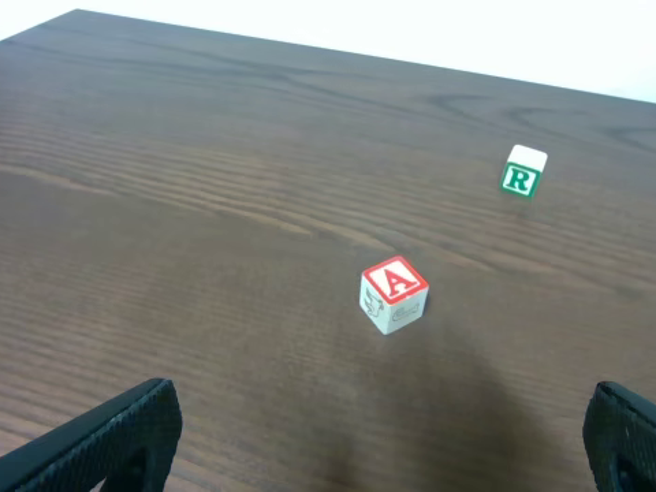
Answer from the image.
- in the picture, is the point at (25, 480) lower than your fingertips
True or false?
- true
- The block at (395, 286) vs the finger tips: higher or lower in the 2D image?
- higher
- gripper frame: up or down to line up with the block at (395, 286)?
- down
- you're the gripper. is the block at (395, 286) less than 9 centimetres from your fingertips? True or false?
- false
